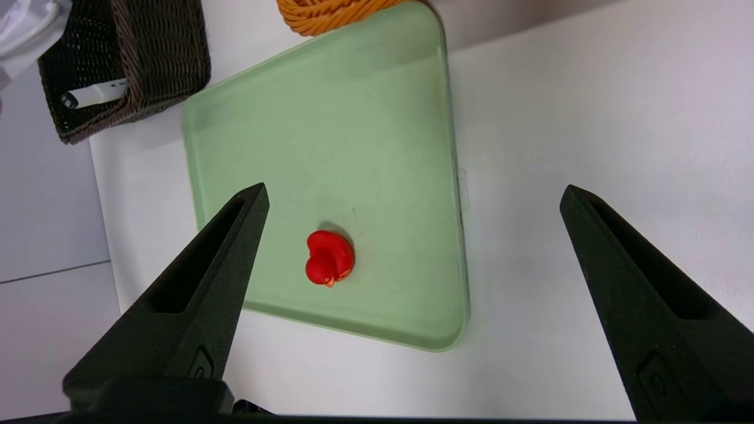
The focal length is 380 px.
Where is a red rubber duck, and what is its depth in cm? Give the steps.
Position in the image: (331, 251)
Endpoints: (329, 287), (331, 232)
Apparent size = √((331 − 329)² + (287 − 232)²) = 55 px
Actual size ≈ 4.8 cm
Distance from the camera = focal length × actual size ÷ apparent size = 380 × 4.8 ÷ 55 = 33.2 cm
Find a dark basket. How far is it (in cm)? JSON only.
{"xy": [134, 40], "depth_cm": 36.5}
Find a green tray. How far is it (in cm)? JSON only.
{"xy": [326, 124], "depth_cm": 35.2}
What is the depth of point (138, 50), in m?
0.370
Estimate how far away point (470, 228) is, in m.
0.280
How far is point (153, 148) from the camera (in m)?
0.587
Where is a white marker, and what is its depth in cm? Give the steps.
Position in the image: (101, 93)
Endpoints: (63, 102), (126, 86)
Apparent size = √((126 − 63)² + (102 − 86)²) = 65 px
Actual size ≈ 5.7 cm
Distance from the camera = focal length × actual size ÷ apparent size = 380 × 5.7 ÷ 65 = 33.3 cm
